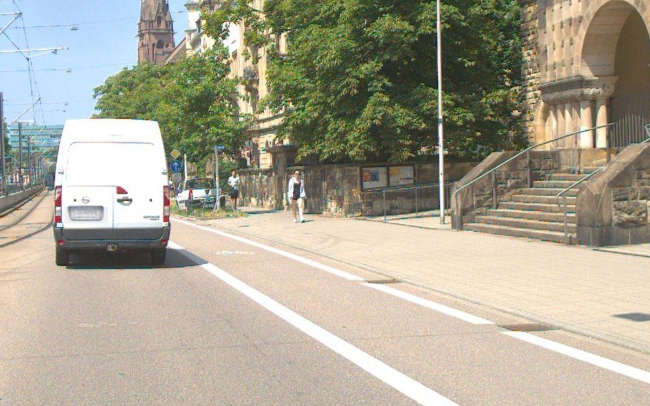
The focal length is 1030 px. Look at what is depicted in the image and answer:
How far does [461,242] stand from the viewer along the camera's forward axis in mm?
20767

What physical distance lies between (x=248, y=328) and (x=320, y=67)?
77.9 feet

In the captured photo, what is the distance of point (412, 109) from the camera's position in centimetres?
3322

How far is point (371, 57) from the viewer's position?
3340 cm

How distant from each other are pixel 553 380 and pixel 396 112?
83.5 feet

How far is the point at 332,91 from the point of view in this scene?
33999 millimetres

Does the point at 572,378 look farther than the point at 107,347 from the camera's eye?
No

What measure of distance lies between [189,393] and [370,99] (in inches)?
1028

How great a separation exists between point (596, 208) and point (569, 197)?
2.58 feet

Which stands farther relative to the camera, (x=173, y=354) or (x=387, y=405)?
(x=173, y=354)

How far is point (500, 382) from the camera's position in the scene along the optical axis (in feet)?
26.2

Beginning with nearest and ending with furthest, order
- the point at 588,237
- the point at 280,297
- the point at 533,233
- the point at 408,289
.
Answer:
the point at 280,297
the point at 408,289
the point at 588,237
the point at 533,233

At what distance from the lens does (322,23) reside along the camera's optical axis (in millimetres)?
34386

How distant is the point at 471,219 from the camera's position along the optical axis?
1006 inches

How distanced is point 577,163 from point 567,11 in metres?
3.58

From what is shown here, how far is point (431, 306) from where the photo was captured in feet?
40.8

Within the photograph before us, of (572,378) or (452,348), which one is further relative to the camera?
(452,348)

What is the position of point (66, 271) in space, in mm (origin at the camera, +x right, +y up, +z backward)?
(-4149, -1051, -16360)

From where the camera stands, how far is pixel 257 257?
19236 millimetres

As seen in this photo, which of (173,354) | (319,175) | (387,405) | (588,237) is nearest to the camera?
(387,405)

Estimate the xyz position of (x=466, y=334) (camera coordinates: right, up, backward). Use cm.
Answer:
(139, -124, -1036)

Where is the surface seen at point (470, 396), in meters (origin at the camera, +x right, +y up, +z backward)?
(1.03, -1.31, -7.43)

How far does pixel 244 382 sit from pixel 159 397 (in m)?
0.87
